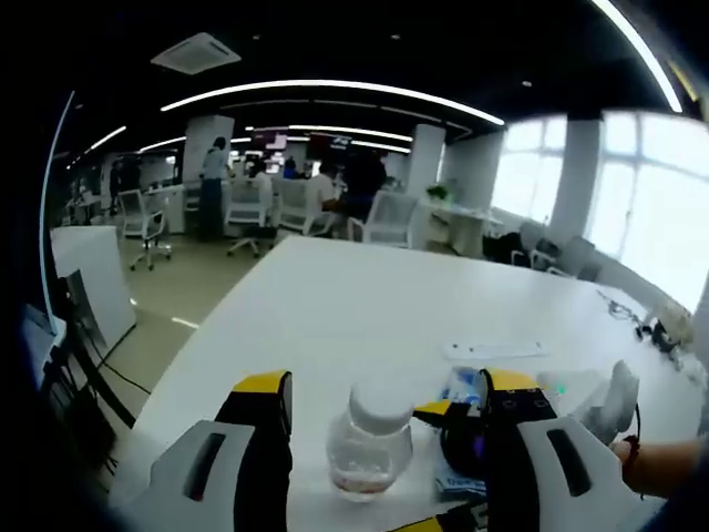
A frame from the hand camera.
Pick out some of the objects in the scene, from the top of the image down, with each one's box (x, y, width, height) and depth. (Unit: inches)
white office chair: [224, 178, 49, 80]; 90.7 in
white office chair: [274, 178, 59, 58]; 93.9 in
green potted plant: [427, 184, 23, 18]; 135.4 in
white office chair: [348, 191, 70, 57]; 82.9 in
white office chair: [511, 222, 33, 43]; 96.5 in
white office chair: [531, 236, 64, 42]; 60.9 in
clear plastic bottle: [327, 381, 86, 121]; 4.1 in

